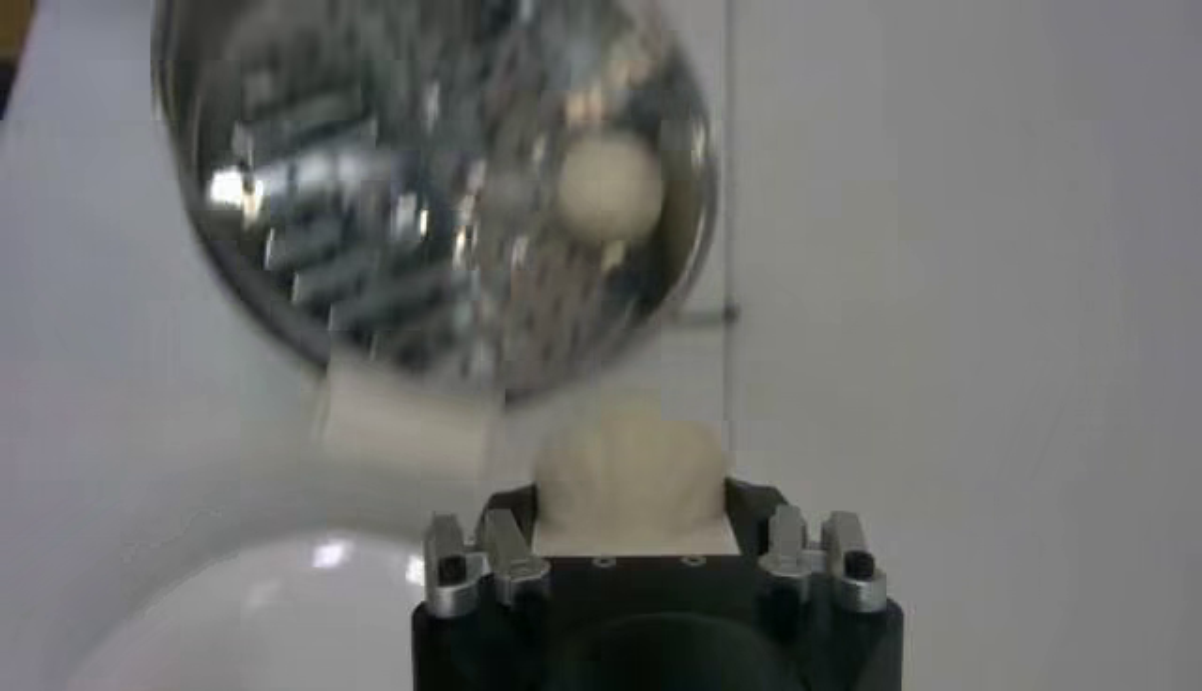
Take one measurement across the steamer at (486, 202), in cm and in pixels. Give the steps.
Real span ≈ 28.6 cm
Endpoints: (186, 202), (718, 202)
Apparent span = 718 − 186 = 532 px
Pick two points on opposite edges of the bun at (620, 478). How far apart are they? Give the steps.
Real span ≈ 7.0 cm
Endpoints: (536, 478), (724, 478)
Apparent span = 724 − 536 = 188 px
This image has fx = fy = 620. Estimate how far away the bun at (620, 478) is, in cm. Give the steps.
Distance = focal length × real span ÷ apparent span = 620 × 7.0 ÷ 188 = 23.1 cm
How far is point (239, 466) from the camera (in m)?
0.438
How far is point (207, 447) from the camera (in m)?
0.431
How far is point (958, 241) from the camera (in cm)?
67.0
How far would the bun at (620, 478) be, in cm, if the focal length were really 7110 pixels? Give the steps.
Distance = focal length × real span ÷ apparent span = 7110 × 7.0 ÷ 188 = 264.7 cm
